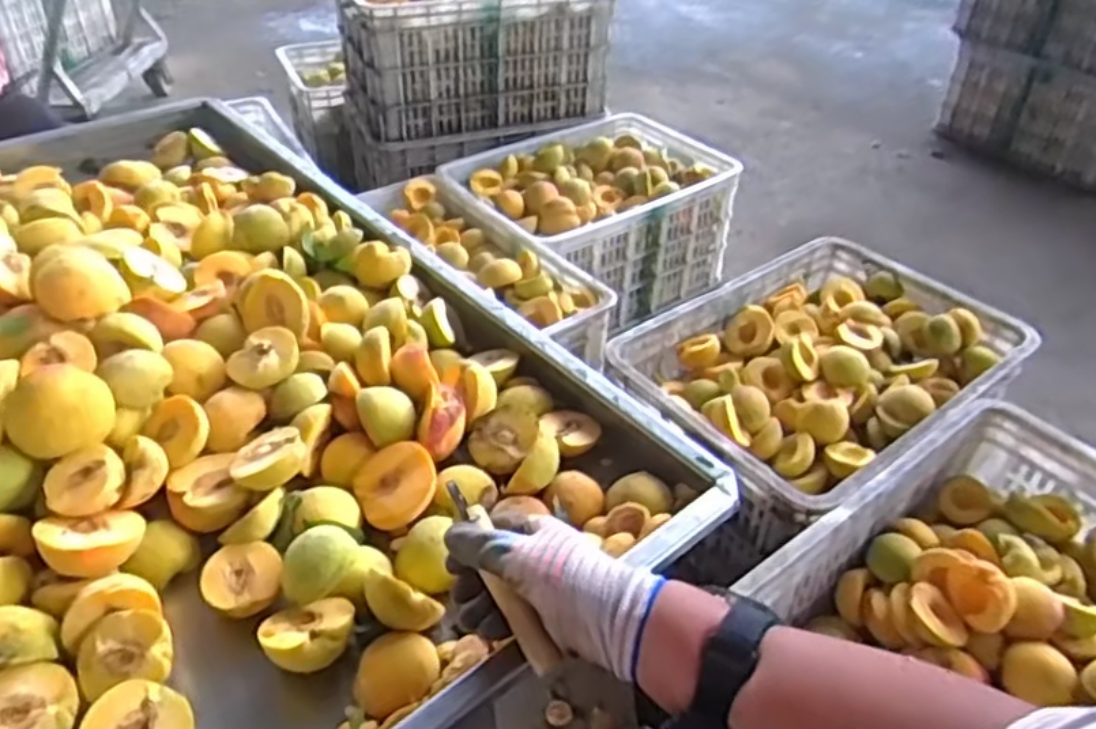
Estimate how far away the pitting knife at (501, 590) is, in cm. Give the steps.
Edge pixels: (448, 481), (550, 671)
Physical size across the view ≈ 14.2 cm
Size in pixels = √((550 − 448)² + (671 − 481)²) = 216 px
Focal length ≈ 810 px
Distance = focal length × physical size ÷ size in pixels = 810 × 14.2 ÷ 216 = 53.2 cm
